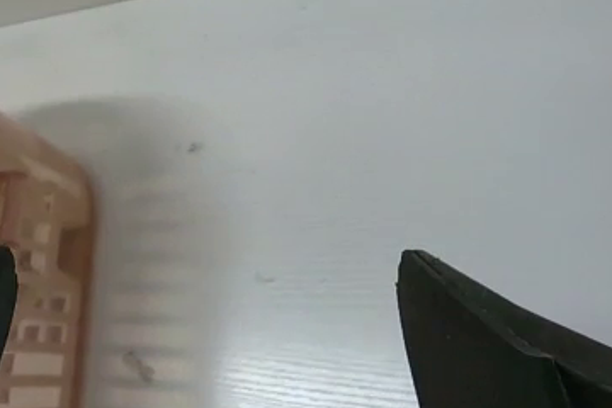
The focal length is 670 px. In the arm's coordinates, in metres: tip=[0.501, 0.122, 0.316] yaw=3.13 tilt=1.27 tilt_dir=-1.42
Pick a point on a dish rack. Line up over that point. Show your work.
Dish rack: pixel (16, 192)
Going straight down, the gripper lands at: (446, 368)
Offset right in the picture ≈ -0.212 m
Offset up in the picture ≈ 0.097 m
Picture right, in the arm's axes = (cos(yaw), sin(yaw)) = (cos(3.13), sin(3.13)) = (-1.000, 0.012)
Picture up, in the arm's axes = (-sin(yaw), cos(yaw)) = (-0.012, -1.000)
Move = offset right * picture right + offset up * picture up = -0.212 * (-1.000, 0.012) + 0.097 * (-0.012, -1.000) = (0.211, -0.100) m
New position = tip + move = (0.501, 0.122) + (0.211, -0.100) = (0.712, 0.022) m
Length of the move = sqrt(0.211^2 + (-0.100)^2) = 0.233 m
Lined up before moving (within 0.02 m)? 0.233 >= 0.02, so no
